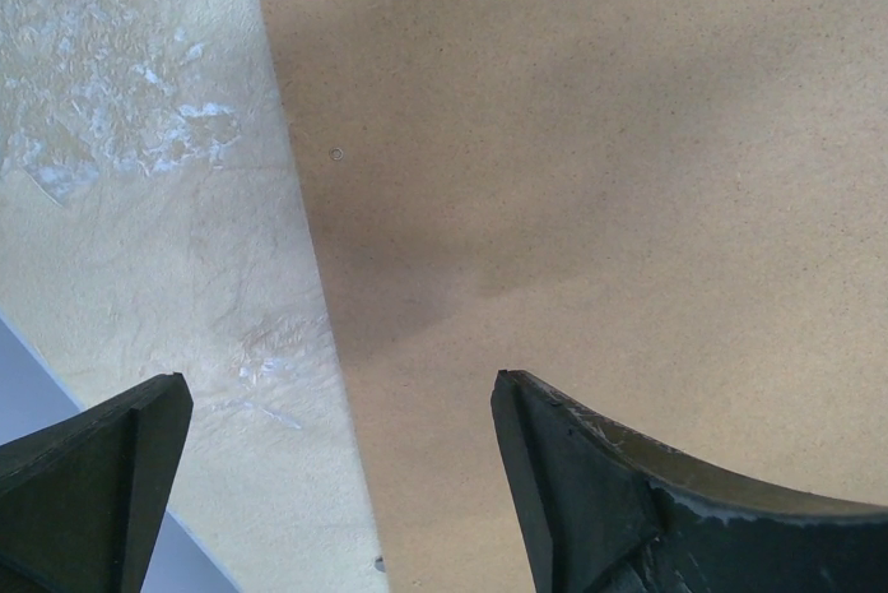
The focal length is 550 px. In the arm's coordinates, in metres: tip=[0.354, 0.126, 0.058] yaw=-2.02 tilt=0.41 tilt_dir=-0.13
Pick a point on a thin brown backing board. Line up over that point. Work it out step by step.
Thin brown backing board: pixel (604, 204)
Where the gripper would land: (364, 313)
Error right in the picture ≈ 0.071 m
Error up in the picture ≈ 0.041 m
Picture right, in the arm's axes = (cos(yaw), sin(yaw)) = (cos(-2.02), sin(-2.02)) = (-0.434, -0.901)
Picture up, in the arm's axes = (-sin(yaw), cos(yaw)) = (0.901, -0.434)
Move = error right × picture right + error up × picture up = 0.071 × (-0.434, -0.901) + 0.041 × (0.901, -0.434) = (0.006, -0.082) m
New position = tip + move = (0.354, 0.126) + (0.006, -0.082) = (0.360, 0.044) m
Length of the move = √(0.006² + (-0.082)²) = 0.082 m
Lined up before moving (within 0.02 m)? 0.082 ≥ 0.02, so no
